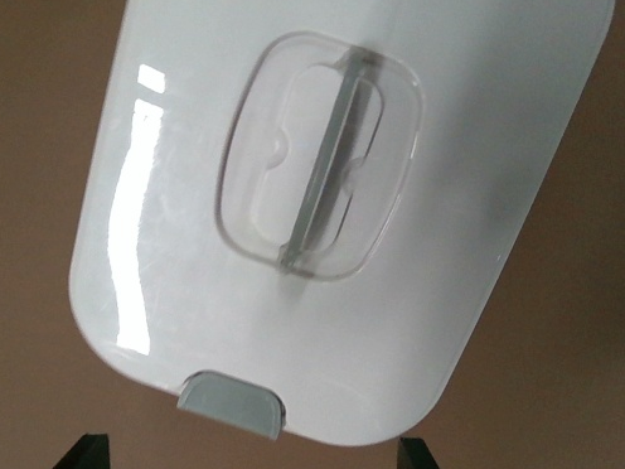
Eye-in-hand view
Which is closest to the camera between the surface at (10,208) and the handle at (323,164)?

The handle at (323,164)

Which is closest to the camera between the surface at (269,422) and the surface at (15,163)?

The surface at (269,422)

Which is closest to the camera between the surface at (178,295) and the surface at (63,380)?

The surface at (178,295)

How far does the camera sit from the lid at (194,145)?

26.7 centimetres

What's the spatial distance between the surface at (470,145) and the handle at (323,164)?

7.9 centimetres

